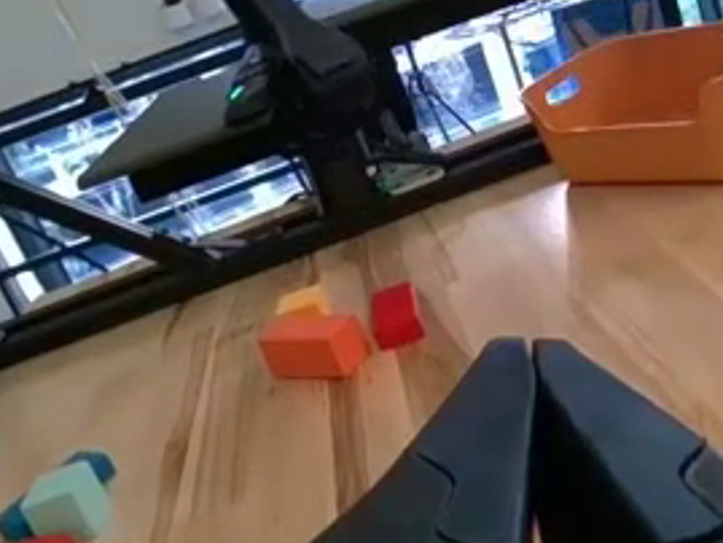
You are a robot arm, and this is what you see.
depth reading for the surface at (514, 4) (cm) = 109
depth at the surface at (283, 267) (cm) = 75
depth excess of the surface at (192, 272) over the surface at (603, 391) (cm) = 68
